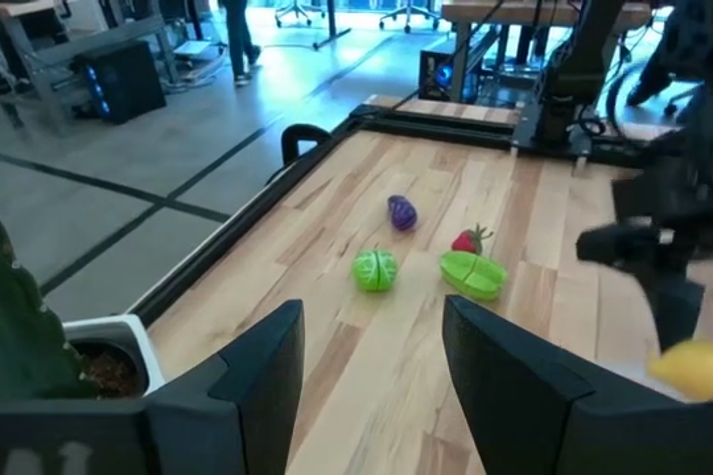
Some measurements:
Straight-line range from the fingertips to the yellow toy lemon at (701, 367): 32.0 centimeters.
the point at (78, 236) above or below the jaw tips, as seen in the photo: Above.
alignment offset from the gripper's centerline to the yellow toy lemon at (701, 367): 24.9 centimeters to the right and 12.9 centimeters down.
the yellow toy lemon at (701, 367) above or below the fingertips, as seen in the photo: Below.
